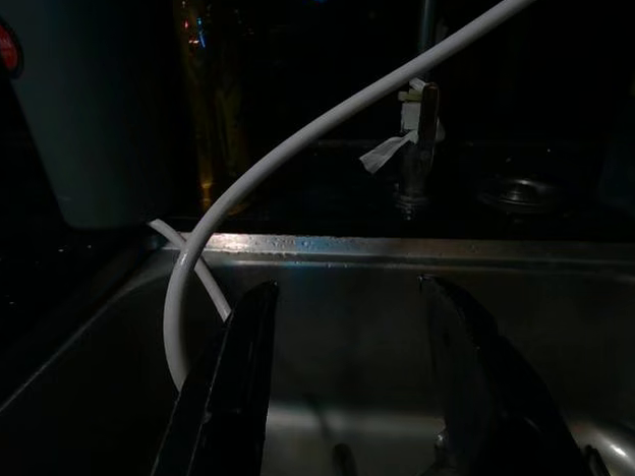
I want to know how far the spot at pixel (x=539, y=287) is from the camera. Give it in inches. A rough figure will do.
14
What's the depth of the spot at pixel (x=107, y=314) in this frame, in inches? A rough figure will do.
12
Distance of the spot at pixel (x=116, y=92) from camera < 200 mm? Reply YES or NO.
NO
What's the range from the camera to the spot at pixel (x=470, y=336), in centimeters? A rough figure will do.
8
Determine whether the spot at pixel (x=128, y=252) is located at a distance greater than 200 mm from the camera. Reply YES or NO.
YES
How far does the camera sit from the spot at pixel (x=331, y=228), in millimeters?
387
